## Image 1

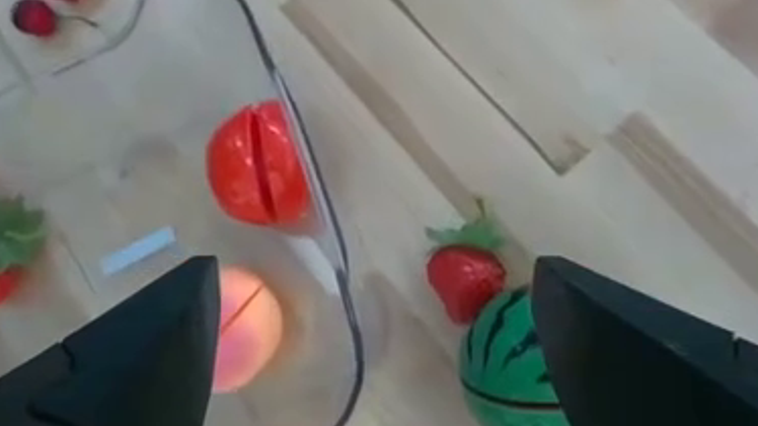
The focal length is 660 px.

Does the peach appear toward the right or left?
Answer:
Left
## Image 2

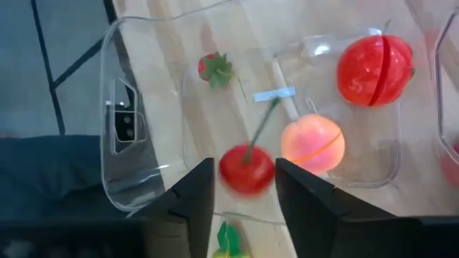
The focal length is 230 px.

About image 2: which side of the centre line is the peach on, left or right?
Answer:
Right
